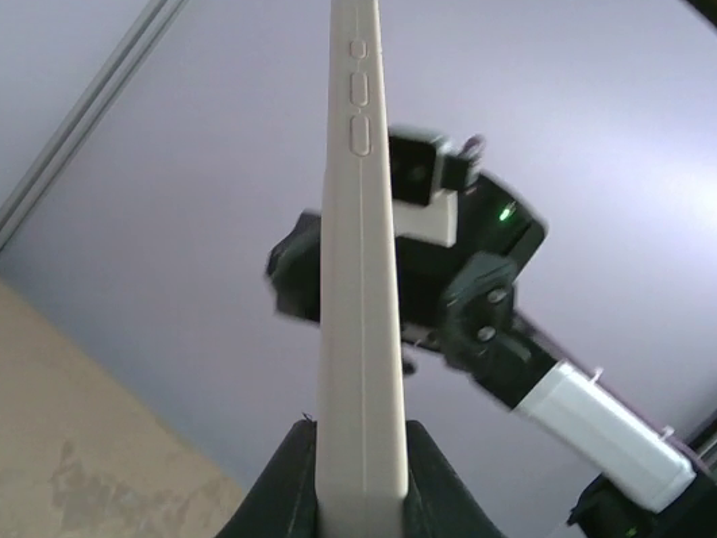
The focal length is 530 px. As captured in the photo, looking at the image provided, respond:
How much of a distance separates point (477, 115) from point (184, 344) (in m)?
0.562

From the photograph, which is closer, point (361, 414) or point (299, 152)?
point (361, 414)

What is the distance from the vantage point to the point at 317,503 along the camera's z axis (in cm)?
6.6

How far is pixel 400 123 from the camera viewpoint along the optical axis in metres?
0.767

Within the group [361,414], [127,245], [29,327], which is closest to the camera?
[361,414]

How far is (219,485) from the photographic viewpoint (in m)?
0.741

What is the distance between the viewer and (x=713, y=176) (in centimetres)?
74.9

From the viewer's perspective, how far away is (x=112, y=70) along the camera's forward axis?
765 mm

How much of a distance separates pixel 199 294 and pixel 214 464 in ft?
0.831

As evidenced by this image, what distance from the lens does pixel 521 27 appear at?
74.4cm

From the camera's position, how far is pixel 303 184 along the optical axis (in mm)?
786

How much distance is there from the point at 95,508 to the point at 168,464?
14.0 cm

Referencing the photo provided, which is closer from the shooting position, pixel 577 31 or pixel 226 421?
pixel 577 31

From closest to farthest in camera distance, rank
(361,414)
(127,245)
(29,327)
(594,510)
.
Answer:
(361,414)
(594,510)
(29,327)
(127,245)

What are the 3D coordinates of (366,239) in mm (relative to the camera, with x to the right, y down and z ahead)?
(1, -5, 85)

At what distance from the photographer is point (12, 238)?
0.819 meters

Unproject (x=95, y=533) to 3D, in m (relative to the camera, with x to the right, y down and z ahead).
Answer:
(-0.275, 0.275, 0.544)

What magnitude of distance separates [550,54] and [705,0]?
64.55 inches

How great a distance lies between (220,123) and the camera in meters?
0.782

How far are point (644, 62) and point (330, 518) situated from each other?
33.48 inches

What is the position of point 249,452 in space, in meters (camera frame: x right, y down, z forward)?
(-0.174, 0.291, 0.838)

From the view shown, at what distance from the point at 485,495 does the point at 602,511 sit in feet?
1.145
